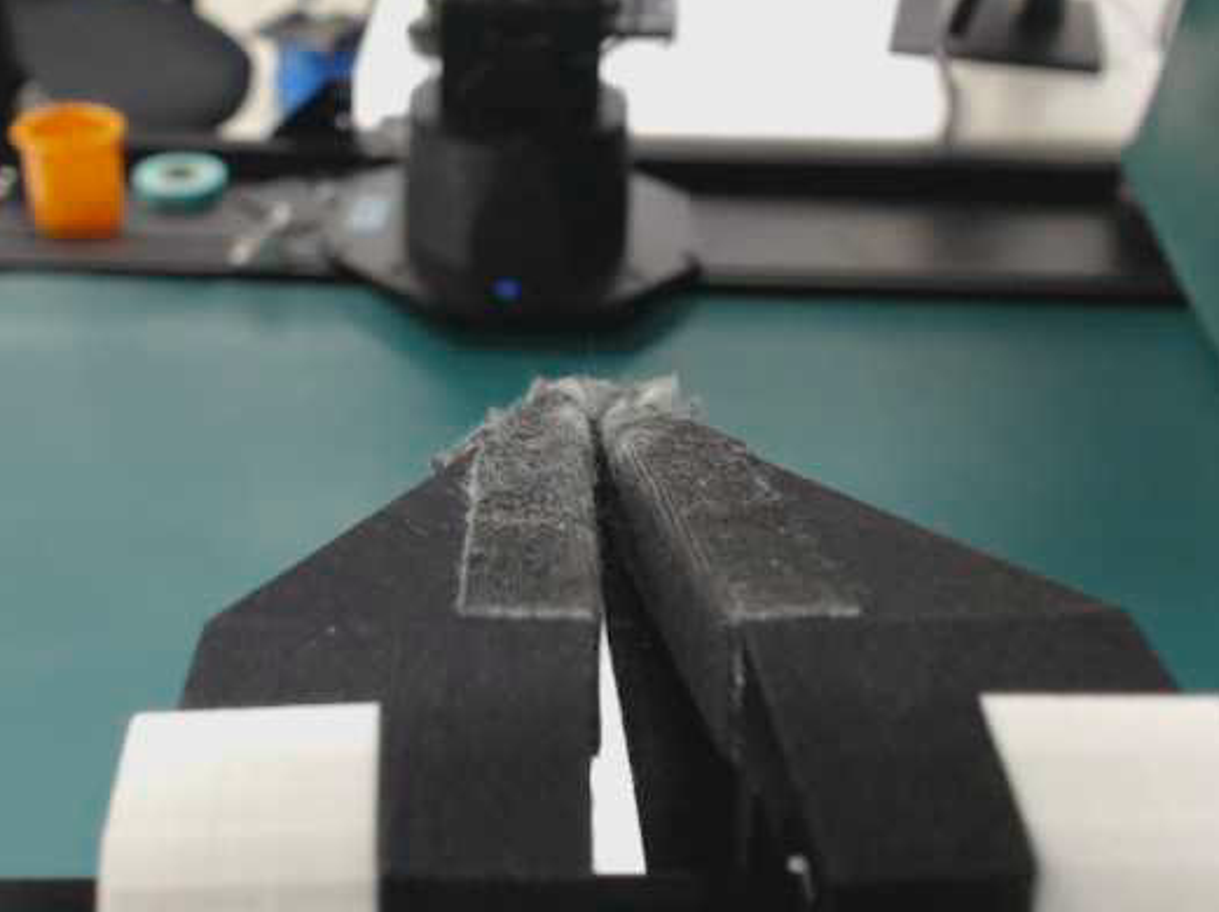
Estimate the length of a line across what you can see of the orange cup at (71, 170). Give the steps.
True size ≈ 5.2 cm
Edge pixels: (24, 170), (122, 170)
Size in pixels = 122 - 24 = 98 px
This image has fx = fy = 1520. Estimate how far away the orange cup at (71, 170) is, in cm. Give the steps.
Distance from the camera = focal length × true size / size in pixels = 1520 × 5.2 / 98 = 80.7 cm
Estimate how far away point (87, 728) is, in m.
0.53
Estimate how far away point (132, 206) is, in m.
0.89
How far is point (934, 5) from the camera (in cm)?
130.2
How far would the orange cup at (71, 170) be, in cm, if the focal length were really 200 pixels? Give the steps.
Distance from the camera = focal length × true size / size in pixels = 200 × 5.2 / 98 = 10.6 cm
